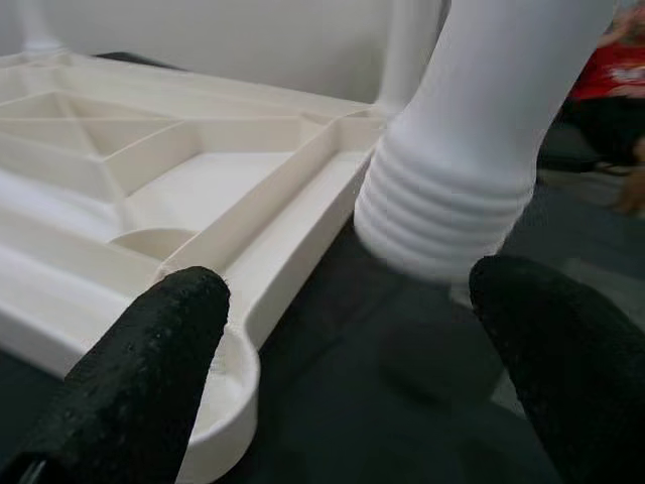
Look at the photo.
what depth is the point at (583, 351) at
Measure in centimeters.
I'd estimate 6.8 centimeters.
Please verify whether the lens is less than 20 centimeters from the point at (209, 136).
No
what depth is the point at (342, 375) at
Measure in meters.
About 0.206 meters from the camera.
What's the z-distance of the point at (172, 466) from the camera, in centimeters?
It's 6.7 centimeters away.
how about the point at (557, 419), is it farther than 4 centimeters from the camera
Yes
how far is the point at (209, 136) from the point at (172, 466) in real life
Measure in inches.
Straight line: 11.9 inches.
